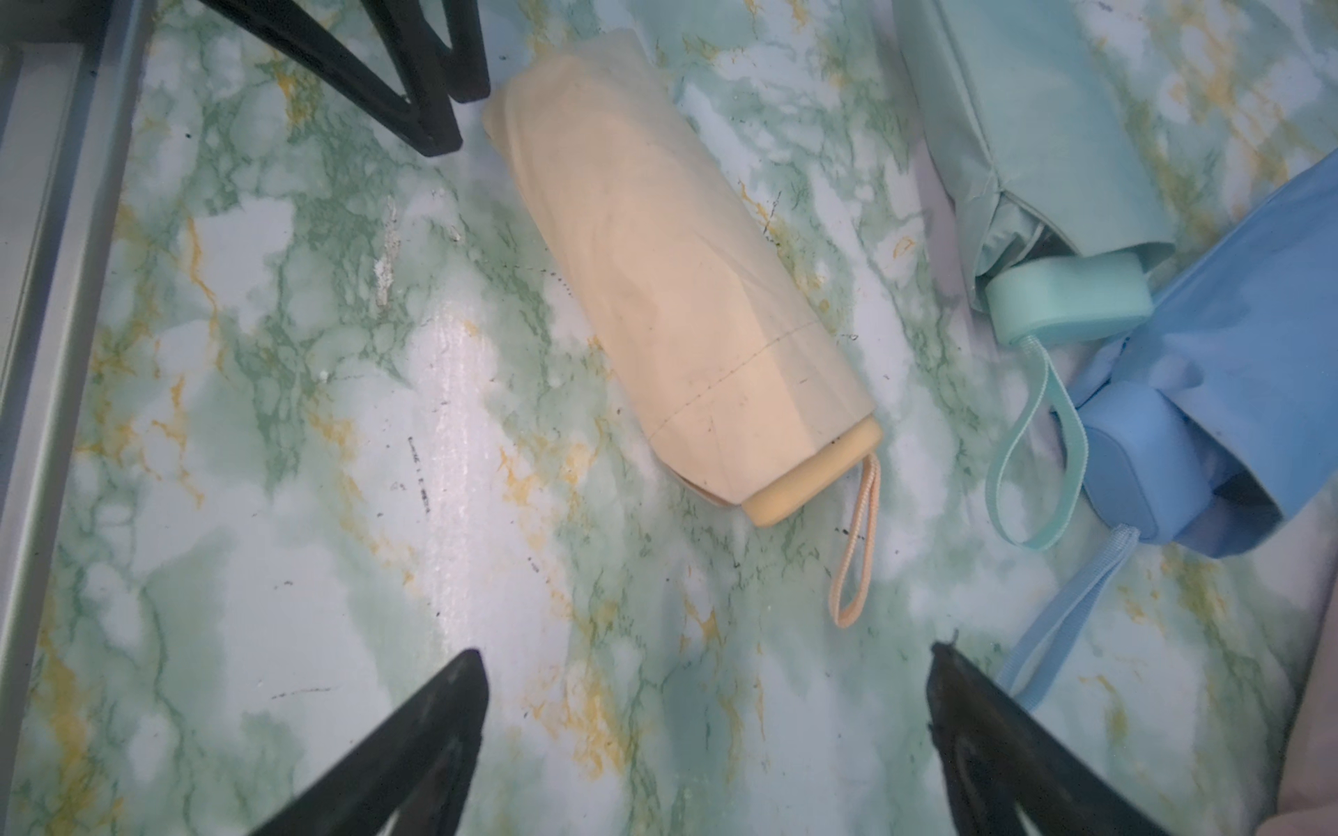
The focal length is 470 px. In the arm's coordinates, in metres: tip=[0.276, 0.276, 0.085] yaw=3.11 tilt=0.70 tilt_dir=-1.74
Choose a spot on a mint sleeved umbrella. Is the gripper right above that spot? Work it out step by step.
Mint sleeved umbrella: at (1043, 137)
Where the gripper would land: (671, 610)
Gap right in the picture ≈ 0.121 m
Gap up in the picture ≈ 0.151 m
Picture right, in the arm's axes = (cos(yaw), sin(yaw)) = (cos(3.11), sin(3.11)) = (-1.000, 0.032)
Picture up, in the arm's axes = (-sin(yaw), cos(yaw)) = (-0.032, -1.000)
Move = gap right × picture right + gap up × picture up = 0.121 × (-1.000, 0.032) + 0.151 × (-0.032, -1.000) = (-0.126, -0.147) m
New position = tip + move = (0.276, 0.276) + (-0.126, -0.147) = (0.150, 0.129) m
Length of the move = √((-0.126)² + (-0.147)²) = 0.194 m
Lined up (within 0.02 m)? 0.194 ≥ 0.02, so no
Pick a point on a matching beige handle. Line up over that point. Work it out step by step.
Matching beige handle: at (810, 470)
Where the gripper would land: (671, 610)
Gap right in the picture ≈ 0.039 m
Gap up in the picture ≈ 0.043 m
Picture right, in the arm's axes = (cos(yaw), sin(yaw)) = (cos(3.11), sin(3.11)) = (-1.000, 0.032)
Picture up, in the arm's axes = (-sin(yaw), cos(yaw)) = (-0.032, -1.000)
Move = gap right × picture right + gap up × picture up = 0.039 × (-1.000, 0.032) + 0.043 × (-0.032, -1.000) = (-0.040, -0.042) m
New position = tip + move = (0.276, 0.276) + (-0.040, -0.042) = (0.236, 0.234) m
Length of the move = √((-0.040)² + (-0.042)²) = 0.058 m
Lined up before moving (within 0.02 m)? 0.058 ≥ 0.02, so no
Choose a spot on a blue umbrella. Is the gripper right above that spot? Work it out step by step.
Blue umbrella: at (1231, 362)
Where the gripper would land: (671, 610)
Gap right in the picture ≈ 0.184 m
Gap up in the picture ≈ 0.079 m
Picture right, in the arm's axes = (cos(yaw), sin(yaw)) = (cos(3.11), sin(3.11)) = (-1.000, 0.032)
Picture up, in the arm's axes = (-sin(yaw), cos(yaw)) = (-0.032, -1.000)
Move = gap right × picture right + gap up × picture up = 0.184 × (-1.000, 0.032) + 0.079 × (-0.032, -1.000) = (-0.187, -0.073) m
New position = tip + move = (0.276, 0.276) + (-0.187, -0.073) = (0.089, 0.203) m
Length of the move = √((-0.187)² + (-0.073)²) = 0.201 m
Lined up (within 0.02 m)? 0.201 ≥ 0.02, so no
